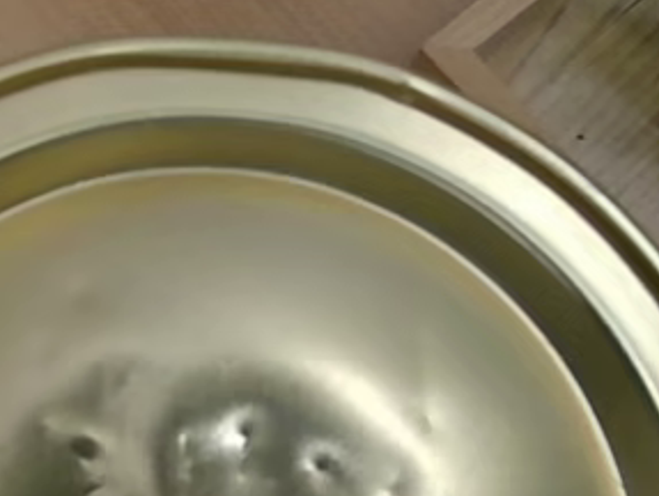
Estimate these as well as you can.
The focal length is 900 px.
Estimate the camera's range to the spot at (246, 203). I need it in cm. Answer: 13.8 cm.
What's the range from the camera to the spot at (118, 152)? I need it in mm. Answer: 135 mm.
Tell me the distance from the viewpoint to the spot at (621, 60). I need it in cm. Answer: 21.6 cm.
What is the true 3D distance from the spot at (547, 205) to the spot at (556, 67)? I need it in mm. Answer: 85 mm.
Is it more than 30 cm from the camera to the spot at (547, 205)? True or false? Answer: False.
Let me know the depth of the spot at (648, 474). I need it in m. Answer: 0.134 m.
